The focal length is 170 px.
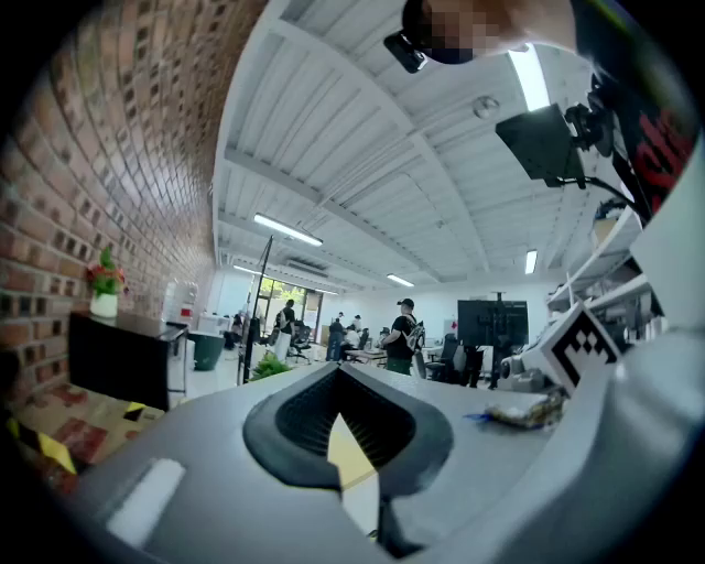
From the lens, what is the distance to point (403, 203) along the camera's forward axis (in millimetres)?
2204

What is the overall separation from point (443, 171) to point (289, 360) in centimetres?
447.3

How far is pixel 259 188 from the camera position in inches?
82.71

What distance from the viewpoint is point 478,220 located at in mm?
2215

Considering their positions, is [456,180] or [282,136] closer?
[282,136]

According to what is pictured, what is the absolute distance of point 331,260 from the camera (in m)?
4.094

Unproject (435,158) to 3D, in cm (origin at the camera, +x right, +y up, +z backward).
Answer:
(79.5, 119.8, -131.9)

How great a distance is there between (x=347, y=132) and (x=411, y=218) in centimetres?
160.5

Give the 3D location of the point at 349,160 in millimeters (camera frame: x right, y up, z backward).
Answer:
(-52, 1358, -1642)

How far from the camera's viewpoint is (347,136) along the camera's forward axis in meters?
1.356

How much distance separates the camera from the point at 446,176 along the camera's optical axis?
1.499 meters

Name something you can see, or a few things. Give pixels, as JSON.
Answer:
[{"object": "plant", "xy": [271, 367]}]

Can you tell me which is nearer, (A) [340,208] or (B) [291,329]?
(A) [340,208]

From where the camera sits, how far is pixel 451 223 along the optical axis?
241.5 cm

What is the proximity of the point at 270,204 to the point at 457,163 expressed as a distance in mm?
2724

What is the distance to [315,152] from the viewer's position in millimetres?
1563

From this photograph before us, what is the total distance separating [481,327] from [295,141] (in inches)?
131.82

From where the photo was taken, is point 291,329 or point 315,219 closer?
point 315,219
